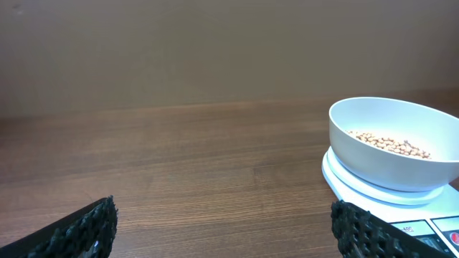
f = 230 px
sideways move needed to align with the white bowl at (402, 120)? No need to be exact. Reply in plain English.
I'd say 27 centimeters to the right.
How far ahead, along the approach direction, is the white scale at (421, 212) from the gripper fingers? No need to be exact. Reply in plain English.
About 13 centimeters.
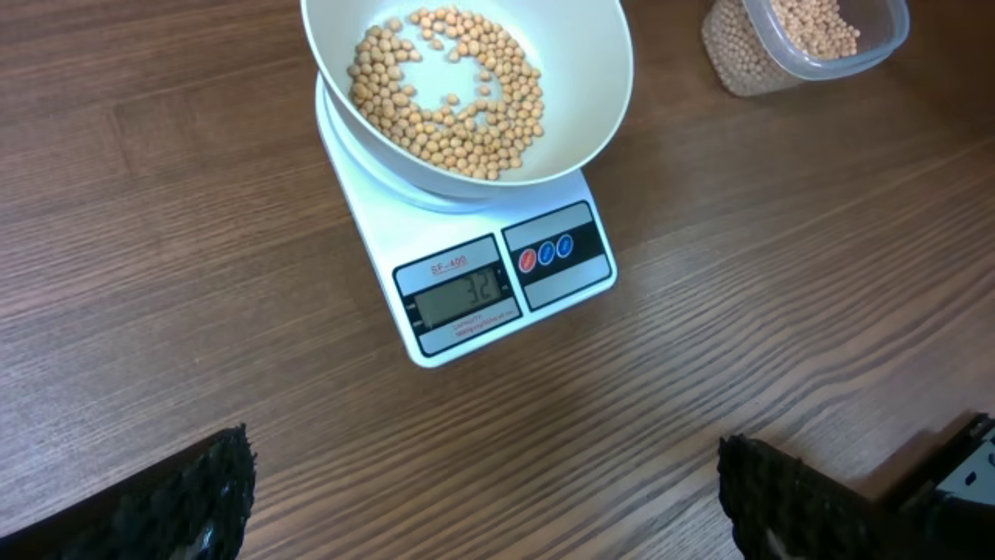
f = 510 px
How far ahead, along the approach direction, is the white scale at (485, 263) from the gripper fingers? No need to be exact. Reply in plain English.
About 21 centimeters.
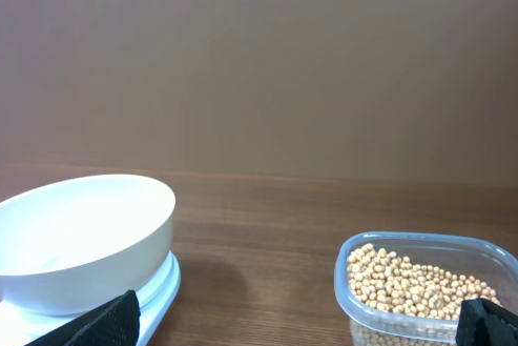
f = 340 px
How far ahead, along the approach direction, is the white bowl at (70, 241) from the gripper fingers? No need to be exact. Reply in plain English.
About 23 centimeters.
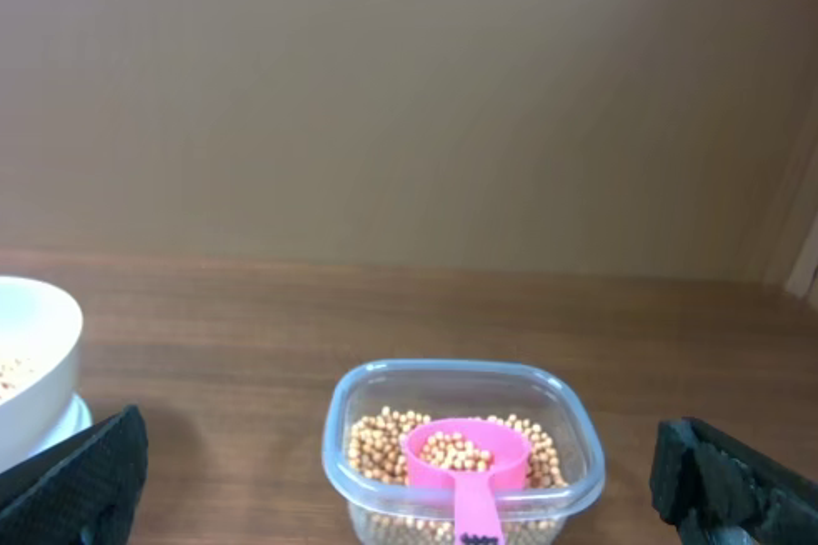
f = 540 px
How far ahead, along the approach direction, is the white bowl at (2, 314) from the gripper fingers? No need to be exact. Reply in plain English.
About 25 centimeters.
